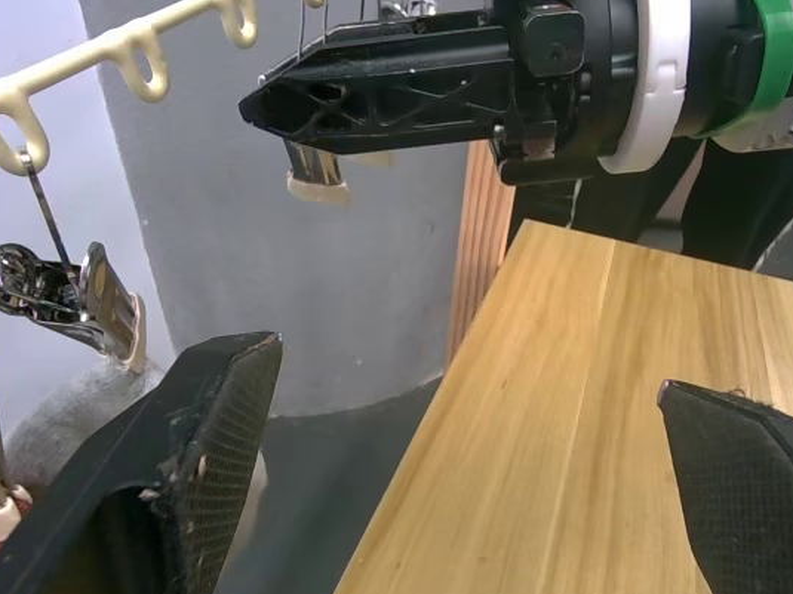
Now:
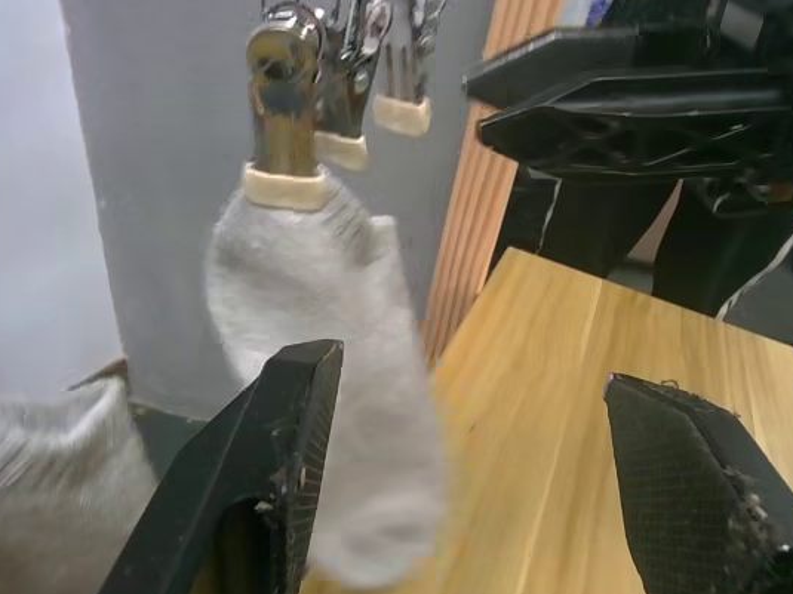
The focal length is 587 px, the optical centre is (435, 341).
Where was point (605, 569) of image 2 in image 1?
[628, 493]
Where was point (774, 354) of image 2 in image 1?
[785, 293]
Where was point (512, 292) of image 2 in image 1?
[531, 260]
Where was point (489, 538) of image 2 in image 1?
[524, 475]
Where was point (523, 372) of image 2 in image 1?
[546, 331]
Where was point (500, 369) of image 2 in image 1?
[524, 331]
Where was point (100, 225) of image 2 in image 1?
[147, 241]
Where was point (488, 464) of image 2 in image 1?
[519, 414]
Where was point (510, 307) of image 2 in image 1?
[531, 274]
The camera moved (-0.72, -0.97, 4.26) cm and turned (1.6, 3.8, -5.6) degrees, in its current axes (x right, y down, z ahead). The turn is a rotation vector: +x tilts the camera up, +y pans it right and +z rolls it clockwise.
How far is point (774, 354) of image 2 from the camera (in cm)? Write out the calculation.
In image 1: (785, 293)
Lens distortion: small
With the camera's turn undone = (785, 293) rotated by (-1.6, -3.8, 5.6) degrees = (736, 342)
Disparity in x = 736 − 774 = -38 px
Pixels from centre = 736 − 435 = 301 px
Depth = (focal length × move right − pixels from centre × move ahead) / disparity = (587 × (-0.72) − 301 × 4.26) / (-38) = (-422.64 − 1282.26) / (-38) = -1704.9 / (-38) = 44.9 cm
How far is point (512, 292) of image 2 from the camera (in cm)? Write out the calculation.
In image 1: (531, 260)
Lens distortion: small
With the camera's turn undone = (531, 260) rotated by (-1.6, -3.8, 5.6) degrees = (498, 285)
Disparity in x = 498 − 512 = -14 px
Pixels from centre = 498 − 435 = 63 px
Depth = (focal length × move right − pixels from centre × move ahead) / disparity = (587 × (-0.72) − 63 × 4.26) / (-14) = (-422.64 − 268.38) / (-14) = -691.02 / (-14) = 49.4 cm
